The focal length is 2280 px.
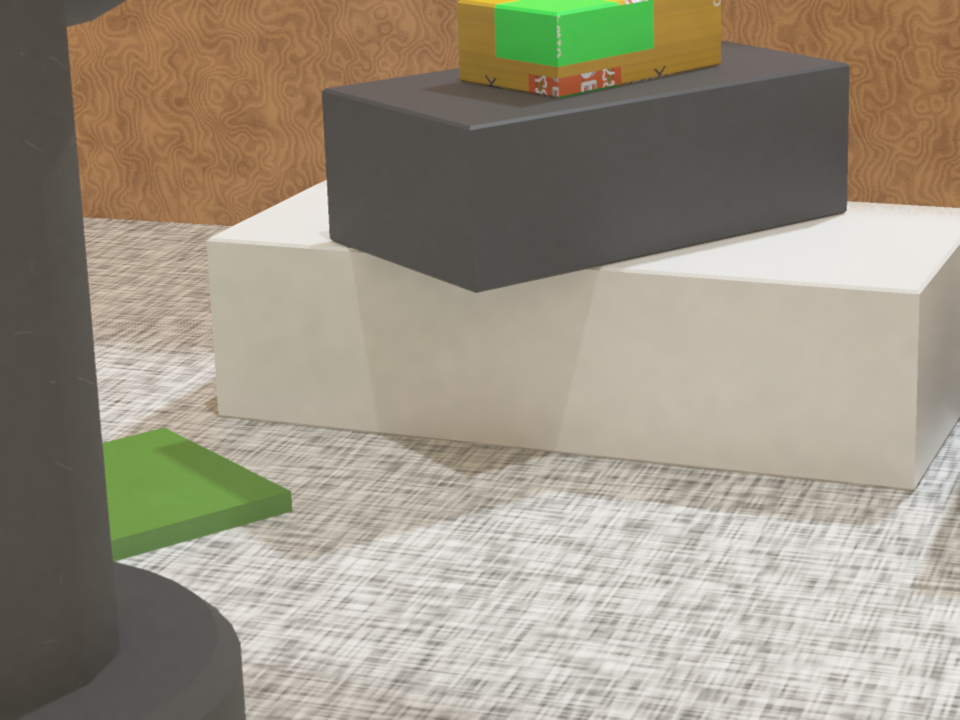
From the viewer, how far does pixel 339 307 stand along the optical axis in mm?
612

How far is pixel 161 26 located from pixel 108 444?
0.908 feet

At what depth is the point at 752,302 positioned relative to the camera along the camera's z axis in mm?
566

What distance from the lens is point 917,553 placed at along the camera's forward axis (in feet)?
1.73

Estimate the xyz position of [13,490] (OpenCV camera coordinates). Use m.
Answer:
(-0.076, 0.021, 0.372)

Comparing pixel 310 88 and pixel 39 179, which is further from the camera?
pixel 310 88

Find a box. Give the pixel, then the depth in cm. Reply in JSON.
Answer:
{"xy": [582, 166], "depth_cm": 56.9}

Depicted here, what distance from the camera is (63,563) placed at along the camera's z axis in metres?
0.38

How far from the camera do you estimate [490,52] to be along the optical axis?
0.59 metres

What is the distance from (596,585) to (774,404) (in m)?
0.08

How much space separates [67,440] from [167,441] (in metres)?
0.22

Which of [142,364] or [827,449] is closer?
[827,449]

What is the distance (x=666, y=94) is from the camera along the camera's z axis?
57.9cm

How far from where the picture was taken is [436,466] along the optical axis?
1.947 feet

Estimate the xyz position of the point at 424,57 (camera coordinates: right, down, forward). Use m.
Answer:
(-0.020, -0.107, 0.805)

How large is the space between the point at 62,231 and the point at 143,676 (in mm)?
79

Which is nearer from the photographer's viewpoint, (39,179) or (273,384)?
(39,179)

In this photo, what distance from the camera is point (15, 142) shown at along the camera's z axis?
1.182 feet
